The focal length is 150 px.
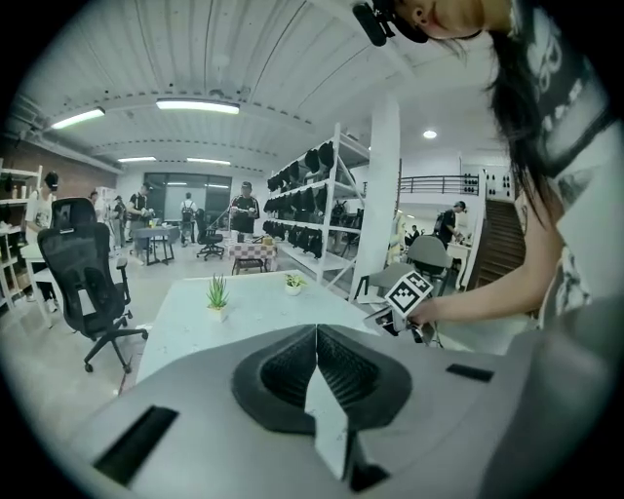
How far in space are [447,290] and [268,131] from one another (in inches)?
182.05

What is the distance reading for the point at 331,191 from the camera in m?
1.262

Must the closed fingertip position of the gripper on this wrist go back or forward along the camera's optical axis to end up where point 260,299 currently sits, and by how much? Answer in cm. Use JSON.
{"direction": "forward", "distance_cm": 39.2}

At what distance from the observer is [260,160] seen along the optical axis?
4193 millimetres

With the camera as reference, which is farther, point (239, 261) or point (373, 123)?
point (239, 261)

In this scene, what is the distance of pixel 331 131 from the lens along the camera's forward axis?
2.264 meters

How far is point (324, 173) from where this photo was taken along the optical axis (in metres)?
1.488

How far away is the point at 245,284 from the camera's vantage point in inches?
23.66

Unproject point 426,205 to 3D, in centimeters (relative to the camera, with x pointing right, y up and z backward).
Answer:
(464.1, 185.5, -504.4)

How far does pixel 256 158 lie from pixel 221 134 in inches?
59.79

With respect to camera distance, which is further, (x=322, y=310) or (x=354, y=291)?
(x=354, y=291)

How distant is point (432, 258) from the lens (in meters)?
1.204

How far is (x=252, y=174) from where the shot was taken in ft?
16.415

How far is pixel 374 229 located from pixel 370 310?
788 millimetres

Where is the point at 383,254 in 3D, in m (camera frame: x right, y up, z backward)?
(0.757, -0.054, -1.504)

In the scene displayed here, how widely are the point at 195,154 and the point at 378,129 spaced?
504.3 cm

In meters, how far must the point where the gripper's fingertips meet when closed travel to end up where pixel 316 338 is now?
0.018

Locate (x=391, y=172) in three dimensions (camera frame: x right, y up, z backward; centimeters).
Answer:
(80.4, 80.2, -131.8)

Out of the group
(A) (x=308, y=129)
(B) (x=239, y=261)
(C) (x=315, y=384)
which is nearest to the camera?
(C) (x=315, y=384)

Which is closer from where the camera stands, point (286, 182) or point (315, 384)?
point (315, 384)

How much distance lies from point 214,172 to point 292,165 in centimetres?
473.3

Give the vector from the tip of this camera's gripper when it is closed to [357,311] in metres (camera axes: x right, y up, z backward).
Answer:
(0.148, -0.168, -0.383)

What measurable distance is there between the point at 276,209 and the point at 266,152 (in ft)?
8.505

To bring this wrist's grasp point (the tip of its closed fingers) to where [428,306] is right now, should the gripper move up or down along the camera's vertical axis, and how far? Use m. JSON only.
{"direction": "down", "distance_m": 0.065}

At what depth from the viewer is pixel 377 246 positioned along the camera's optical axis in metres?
1.448

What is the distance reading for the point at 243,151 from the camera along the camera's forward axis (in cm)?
352.9

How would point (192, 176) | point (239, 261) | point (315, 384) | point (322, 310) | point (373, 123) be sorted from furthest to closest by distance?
1. point (192, 176)
2. point (239, 261)
3. point (373, 123)
4. point (322, 310)
5. point (315, 384)
